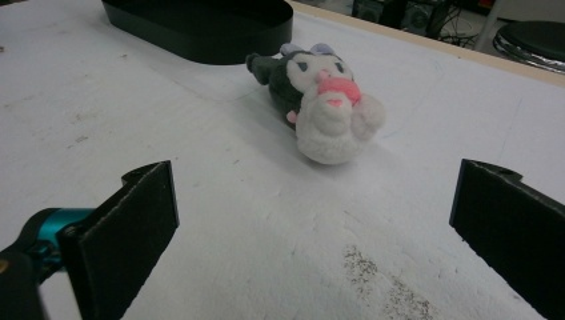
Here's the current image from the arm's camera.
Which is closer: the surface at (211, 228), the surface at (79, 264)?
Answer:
The surface at (79, 264)
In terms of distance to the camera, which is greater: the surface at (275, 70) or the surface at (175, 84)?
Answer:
The surface at (175, 84)
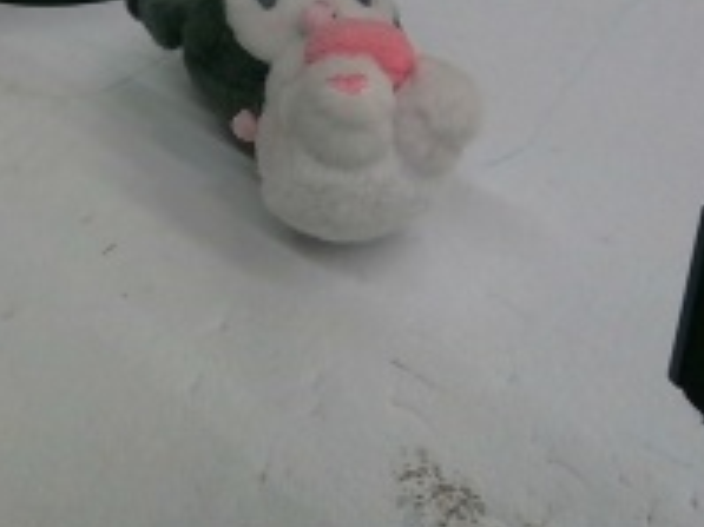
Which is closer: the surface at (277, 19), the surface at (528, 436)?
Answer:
The surface at (528, 436)
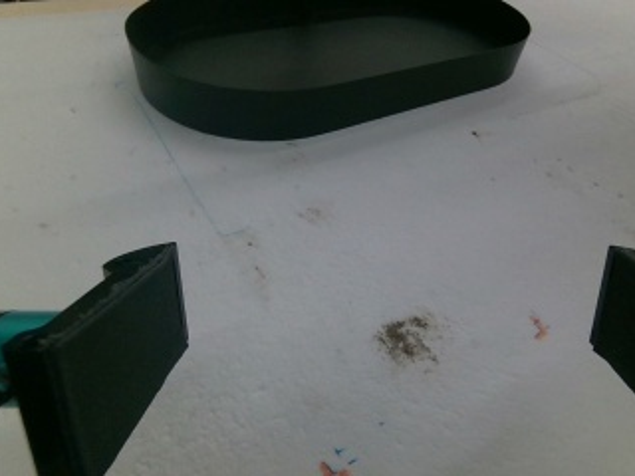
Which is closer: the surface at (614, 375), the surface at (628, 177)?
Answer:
The surface at (614, 375)
